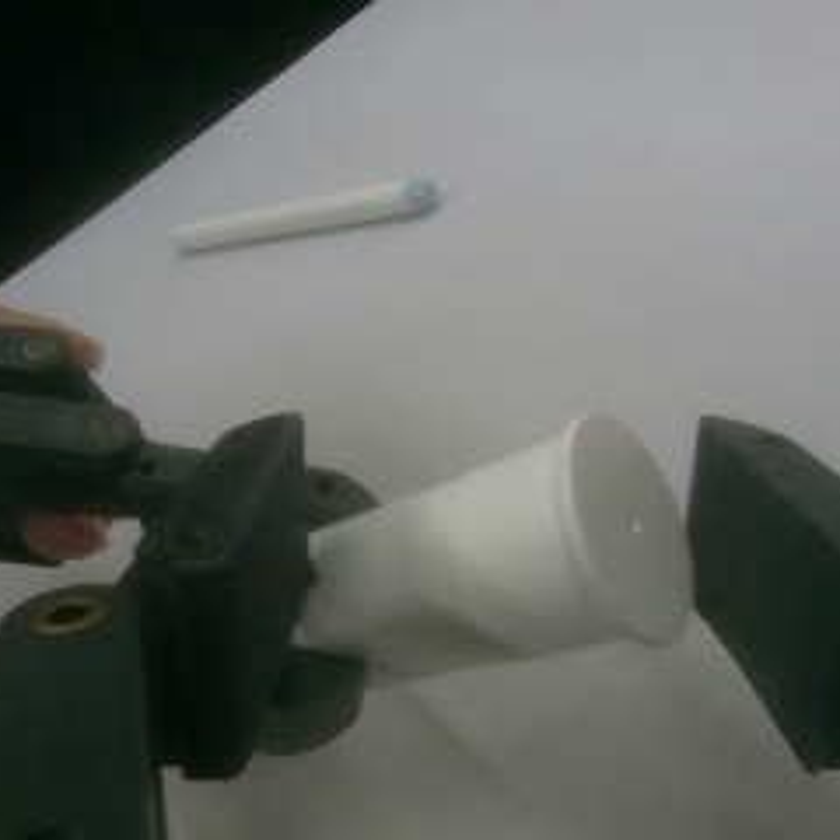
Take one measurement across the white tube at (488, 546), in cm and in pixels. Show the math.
Real span ≈ 2.3 cm
Endpoints: (478, 472), (504, 659)
Apparent span = √((504 − 478)² + (659 − 472)²) = 189 px
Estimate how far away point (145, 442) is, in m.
0.124
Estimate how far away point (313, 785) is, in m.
0.146
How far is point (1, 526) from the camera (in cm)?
13.6
